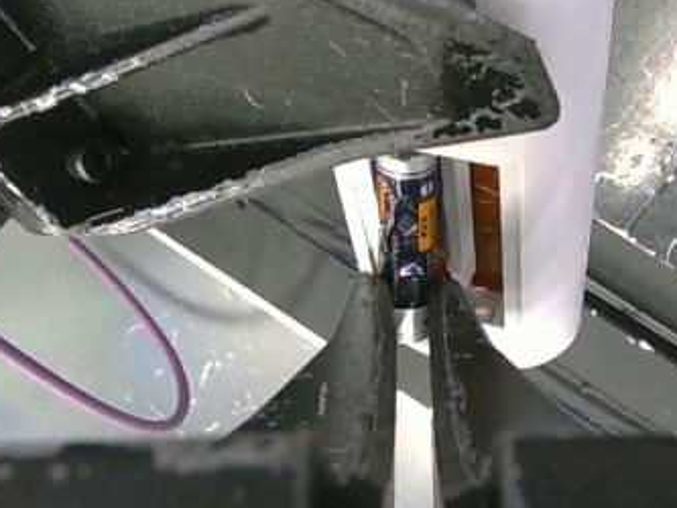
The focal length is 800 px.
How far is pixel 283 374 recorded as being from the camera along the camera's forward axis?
1.662ft

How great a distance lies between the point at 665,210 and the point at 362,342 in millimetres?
266

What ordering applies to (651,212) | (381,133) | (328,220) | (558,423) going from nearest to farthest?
1. (558,423)
2. (381,133)
3. (651,212)
4. (328,220)

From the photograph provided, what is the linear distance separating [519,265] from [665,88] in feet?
0.71

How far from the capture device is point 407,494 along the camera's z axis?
50.8cm

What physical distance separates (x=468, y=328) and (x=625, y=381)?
307 millimetres

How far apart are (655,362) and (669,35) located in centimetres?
16.3

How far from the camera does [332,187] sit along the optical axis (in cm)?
41.2

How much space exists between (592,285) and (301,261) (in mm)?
158

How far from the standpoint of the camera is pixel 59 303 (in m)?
0.58

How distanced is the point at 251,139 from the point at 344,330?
3.1cm

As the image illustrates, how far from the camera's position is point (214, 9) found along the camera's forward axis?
0.323ft

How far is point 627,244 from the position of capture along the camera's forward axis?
13.95 inches

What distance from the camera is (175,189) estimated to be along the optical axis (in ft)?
0.40

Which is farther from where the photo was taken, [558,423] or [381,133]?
[381,133]

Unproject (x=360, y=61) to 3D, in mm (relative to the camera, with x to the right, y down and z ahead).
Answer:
(3, -23, 95)

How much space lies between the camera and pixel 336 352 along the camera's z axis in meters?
0.11

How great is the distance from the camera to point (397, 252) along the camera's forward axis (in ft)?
0.44

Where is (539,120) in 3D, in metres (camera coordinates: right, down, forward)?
(0.024, -0.016, 0.091)

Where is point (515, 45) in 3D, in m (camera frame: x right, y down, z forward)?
(0.020, -0.023, 0.085)

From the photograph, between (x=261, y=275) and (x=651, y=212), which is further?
(x=261, y=275)

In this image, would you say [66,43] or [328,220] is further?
[328,220]

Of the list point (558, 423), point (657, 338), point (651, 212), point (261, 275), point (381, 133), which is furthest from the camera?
point (261, 275)
